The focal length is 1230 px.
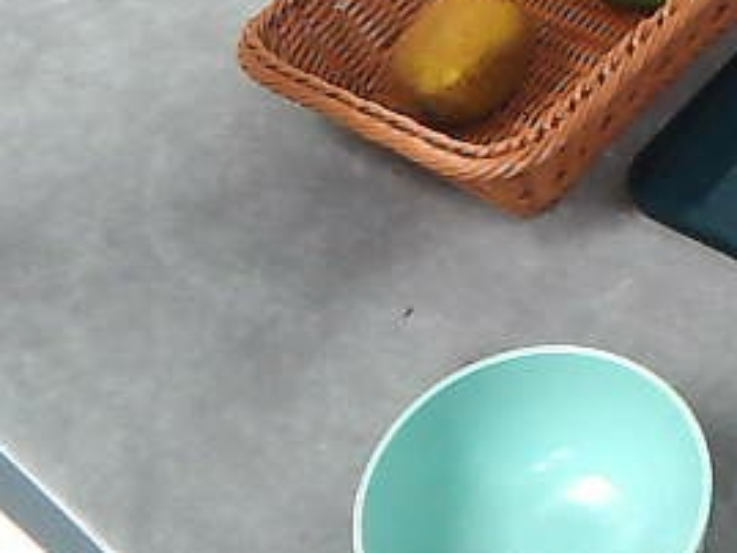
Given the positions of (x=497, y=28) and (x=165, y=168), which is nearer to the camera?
(x=497, y=28)

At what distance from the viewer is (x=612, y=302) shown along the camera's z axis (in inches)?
20.05

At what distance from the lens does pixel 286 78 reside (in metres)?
0.58

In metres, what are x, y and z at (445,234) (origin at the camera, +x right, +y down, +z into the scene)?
(0.035, -0.019, 0.566)

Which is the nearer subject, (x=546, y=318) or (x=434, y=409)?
(x=434, y=409)

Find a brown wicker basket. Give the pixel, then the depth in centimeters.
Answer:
[546,146], 49.6 centimeters

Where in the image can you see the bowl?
(532,499)

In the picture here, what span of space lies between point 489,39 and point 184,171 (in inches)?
7.12

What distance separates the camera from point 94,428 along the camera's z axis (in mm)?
559

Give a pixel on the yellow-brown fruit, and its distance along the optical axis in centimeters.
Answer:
[464, 56], 56.1 centimeters

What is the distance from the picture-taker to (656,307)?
19.66 inches

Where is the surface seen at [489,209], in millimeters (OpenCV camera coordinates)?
(55, -31, 567)

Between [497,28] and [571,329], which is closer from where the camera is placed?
[571,329]

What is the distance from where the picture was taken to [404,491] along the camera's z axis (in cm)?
42.5

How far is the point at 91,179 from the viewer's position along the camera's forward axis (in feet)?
2.21

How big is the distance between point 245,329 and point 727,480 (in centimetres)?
23.1

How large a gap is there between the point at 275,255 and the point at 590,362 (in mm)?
207

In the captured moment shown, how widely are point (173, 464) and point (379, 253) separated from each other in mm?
128

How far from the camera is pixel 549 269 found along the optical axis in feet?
1.75

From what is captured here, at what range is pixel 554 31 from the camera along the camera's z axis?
0.62m
